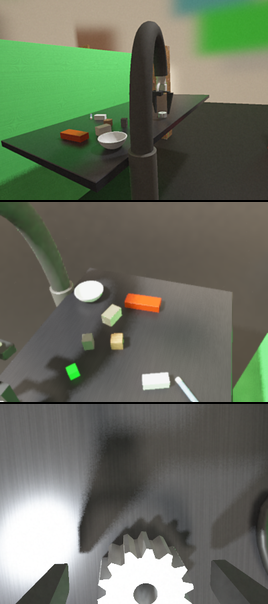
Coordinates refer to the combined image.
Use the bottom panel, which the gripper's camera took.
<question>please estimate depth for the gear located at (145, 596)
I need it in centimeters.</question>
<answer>I'd say 13.4cm.</answer>
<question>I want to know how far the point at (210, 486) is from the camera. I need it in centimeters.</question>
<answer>13.9cm from the camera.</answer>
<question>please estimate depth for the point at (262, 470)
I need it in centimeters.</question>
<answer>Its depth is about 13.9cm.</answer>
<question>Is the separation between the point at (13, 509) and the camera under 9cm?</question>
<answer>No.</answer>
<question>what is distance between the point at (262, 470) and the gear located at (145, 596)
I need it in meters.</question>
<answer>Somewhere around 0.095m.</answer>
